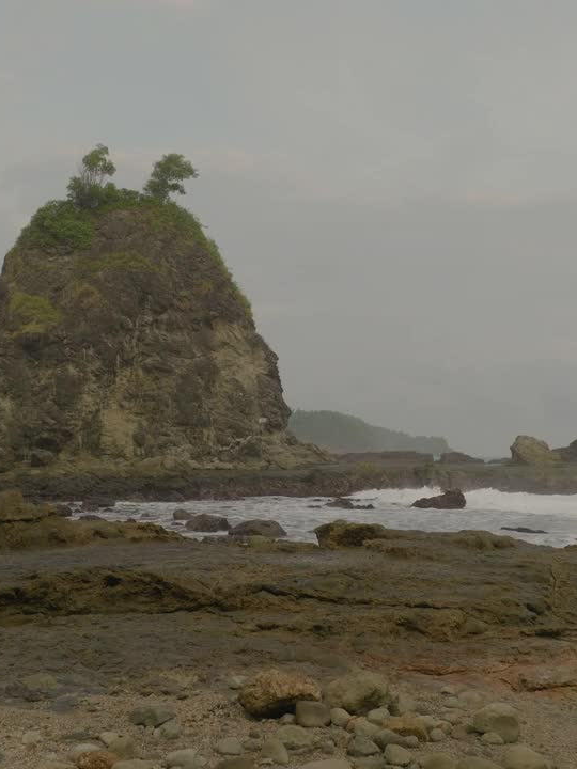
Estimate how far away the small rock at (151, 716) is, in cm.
635.2
